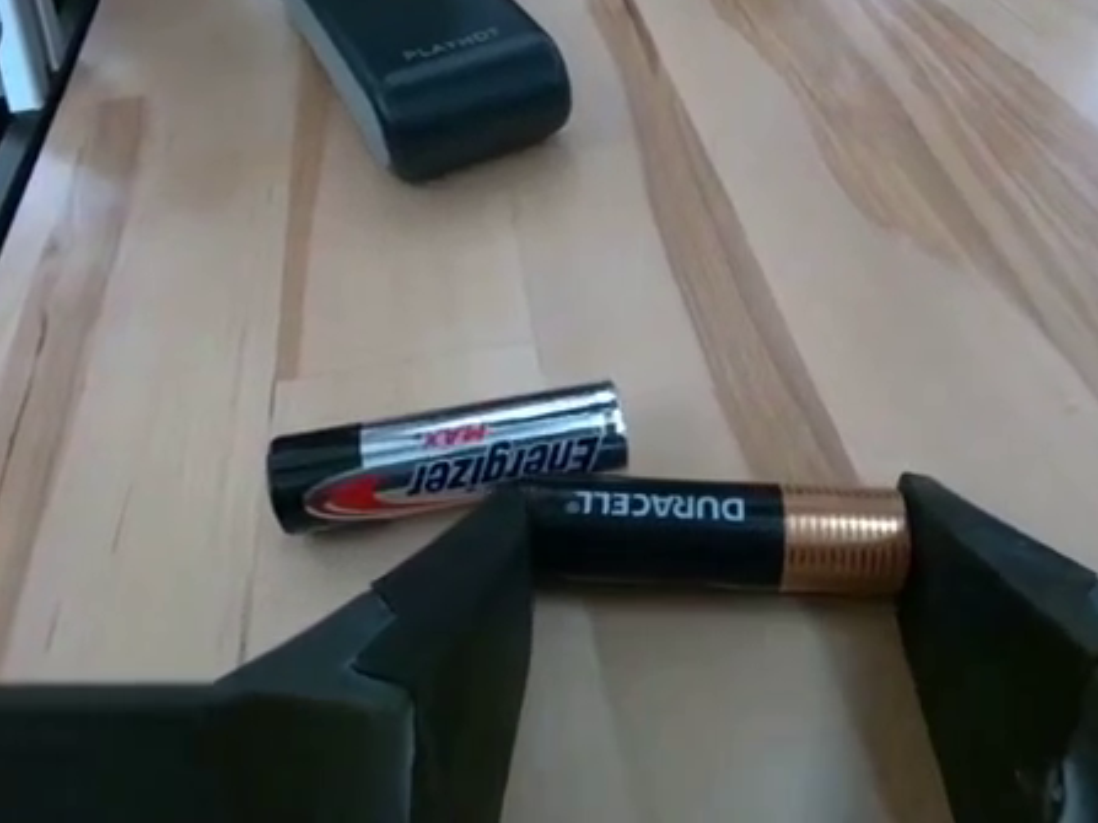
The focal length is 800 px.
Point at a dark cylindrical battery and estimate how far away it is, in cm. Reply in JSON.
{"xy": [730, 534], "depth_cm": 10.1}
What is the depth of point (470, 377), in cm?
13.4
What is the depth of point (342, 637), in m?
0.066
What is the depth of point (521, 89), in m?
0.161
